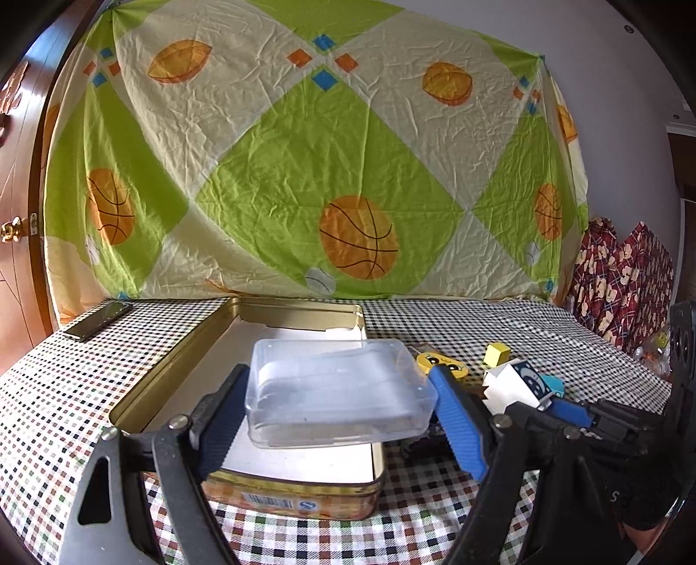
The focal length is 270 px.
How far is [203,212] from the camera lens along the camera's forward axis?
16.82 inches

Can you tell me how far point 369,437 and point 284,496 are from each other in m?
0.075

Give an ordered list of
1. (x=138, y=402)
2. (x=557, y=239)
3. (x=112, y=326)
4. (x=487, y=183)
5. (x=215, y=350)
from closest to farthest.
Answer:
1. (x=138, y=402)
2. (x=215, y=350)
3. (x=112, y=326)
4. (x=487, y=183)
5. (x=557, y=239)

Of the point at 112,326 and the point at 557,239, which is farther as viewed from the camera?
the point at 557,239

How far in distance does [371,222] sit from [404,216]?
0.223 feet

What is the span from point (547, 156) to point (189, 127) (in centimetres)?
85.8

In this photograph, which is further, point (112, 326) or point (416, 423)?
point (112, 326)

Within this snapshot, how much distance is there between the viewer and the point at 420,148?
1.458 feet

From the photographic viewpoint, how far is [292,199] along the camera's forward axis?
0.437 metres

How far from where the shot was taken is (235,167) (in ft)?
1.303

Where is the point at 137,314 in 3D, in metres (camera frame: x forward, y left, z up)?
(0.394, 0.380, -0.033)

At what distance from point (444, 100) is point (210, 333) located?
0.613m

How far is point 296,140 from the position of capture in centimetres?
40.0

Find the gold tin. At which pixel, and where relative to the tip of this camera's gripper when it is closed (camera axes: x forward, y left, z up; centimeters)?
(300,310), offset (26.0, 5.9, 1.5)

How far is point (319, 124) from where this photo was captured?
0.398m

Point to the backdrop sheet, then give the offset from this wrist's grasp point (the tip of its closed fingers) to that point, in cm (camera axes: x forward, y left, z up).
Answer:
[348,173], offset (30.8, -1.5, 25.5)

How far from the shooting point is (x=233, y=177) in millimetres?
402

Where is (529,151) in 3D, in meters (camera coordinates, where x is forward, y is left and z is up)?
(0.479, -0.488, 0.375)

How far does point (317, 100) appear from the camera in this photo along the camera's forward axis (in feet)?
1.248

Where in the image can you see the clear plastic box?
(340, 391)
